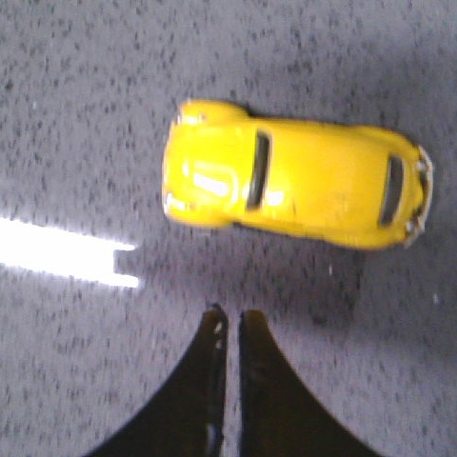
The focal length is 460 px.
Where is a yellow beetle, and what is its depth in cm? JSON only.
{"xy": [339, 185], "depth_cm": 16.7}
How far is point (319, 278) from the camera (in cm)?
21.0
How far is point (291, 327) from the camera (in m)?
0.211
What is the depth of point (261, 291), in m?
0.210
